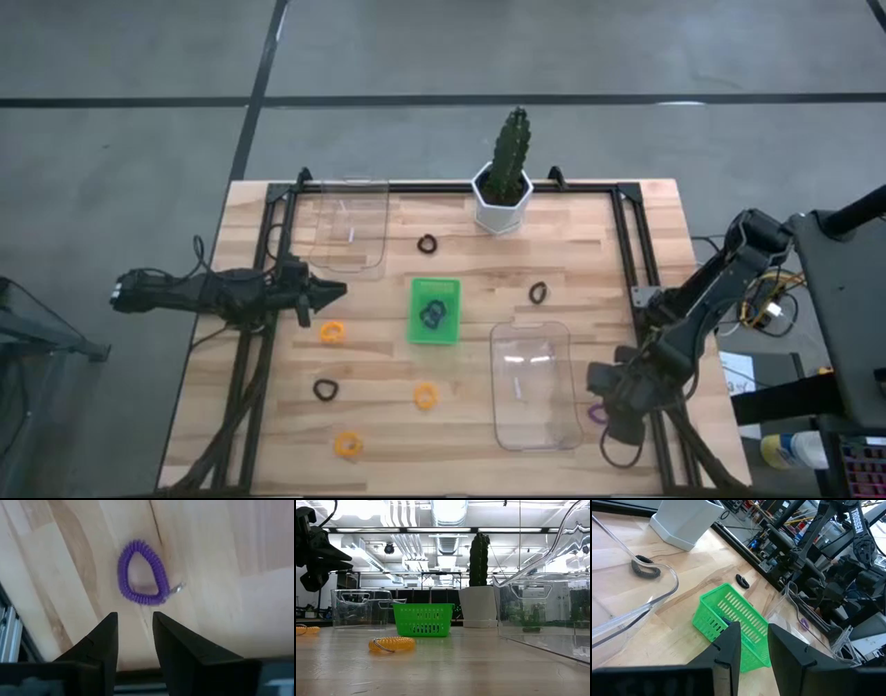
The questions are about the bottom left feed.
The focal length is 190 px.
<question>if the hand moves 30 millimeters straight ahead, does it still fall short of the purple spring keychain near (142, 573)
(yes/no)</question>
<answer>yes</answer>
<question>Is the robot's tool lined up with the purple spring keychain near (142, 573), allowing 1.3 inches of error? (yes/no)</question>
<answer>yes</answer>
